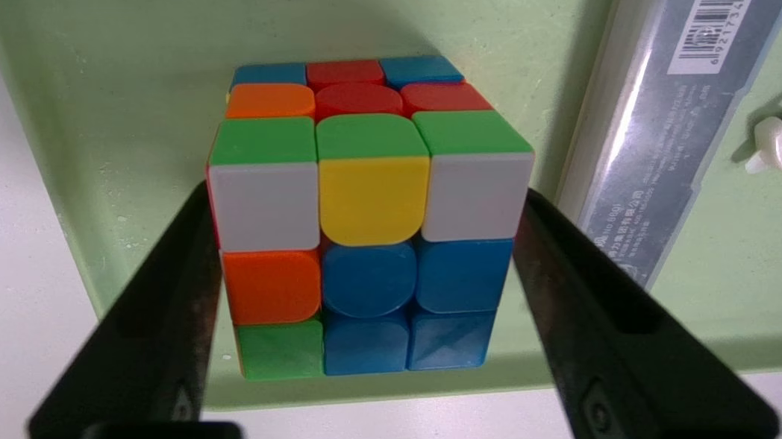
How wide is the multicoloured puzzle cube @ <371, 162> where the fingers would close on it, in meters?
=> 0.053 m.
